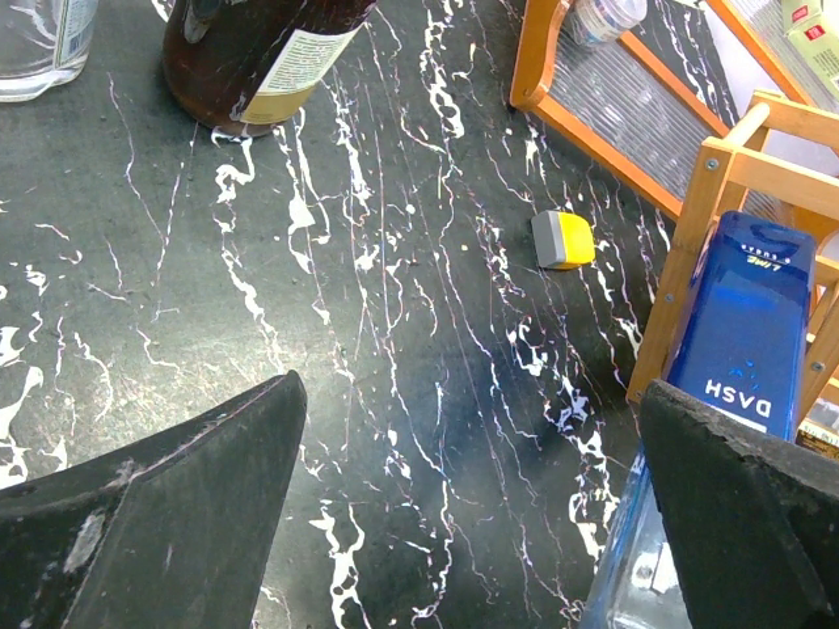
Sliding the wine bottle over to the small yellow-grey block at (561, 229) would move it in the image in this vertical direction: down.
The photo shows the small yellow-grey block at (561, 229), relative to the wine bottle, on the right.
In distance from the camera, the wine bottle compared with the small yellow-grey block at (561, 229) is closer.
